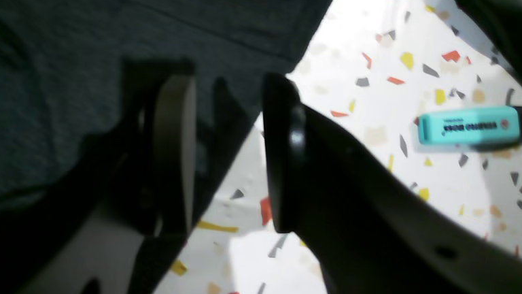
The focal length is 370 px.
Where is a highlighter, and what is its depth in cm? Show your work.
Location: (499, 125)
Edge pixels: (481, 107), (483, 144)
Apparent size = √((483 − 481)² + (144 − 107)²) = 37 px
True size ≈ 2.5 cm
Depth = focal length × true size ÷ apparent size = 370 × 2.5 ÷ 37 = 25.0 cm
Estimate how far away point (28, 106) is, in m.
0.185
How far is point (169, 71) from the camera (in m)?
0.203
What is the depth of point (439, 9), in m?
0.262
